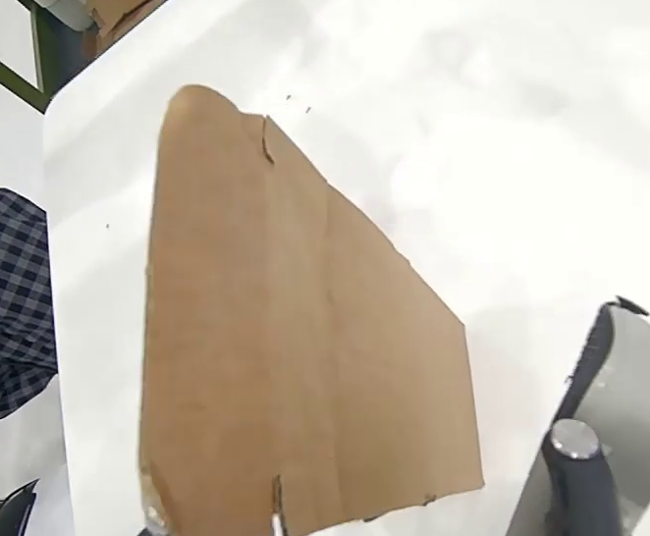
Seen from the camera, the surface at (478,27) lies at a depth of 28.7 centimetres.
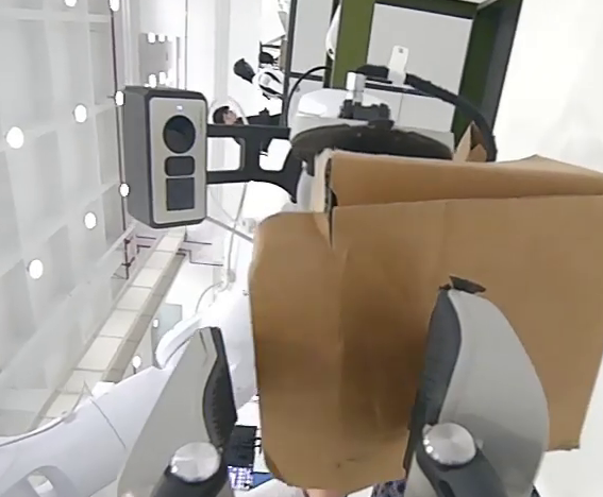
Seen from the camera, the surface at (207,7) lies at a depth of 628.4 centimetres.
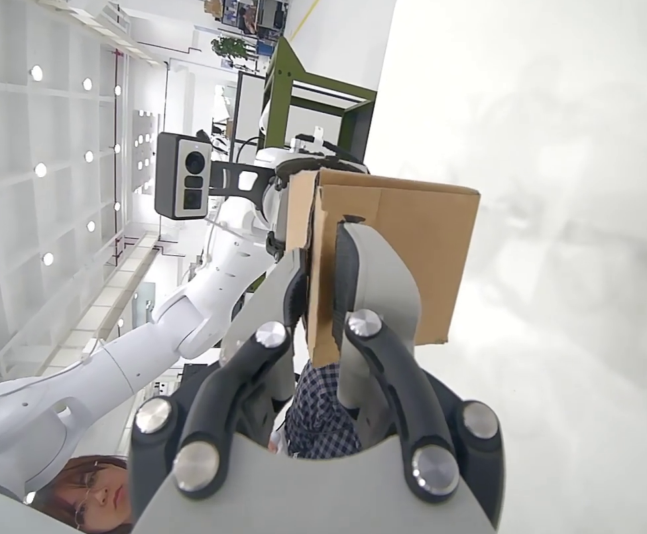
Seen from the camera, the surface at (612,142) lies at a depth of 20.7 centimetres.
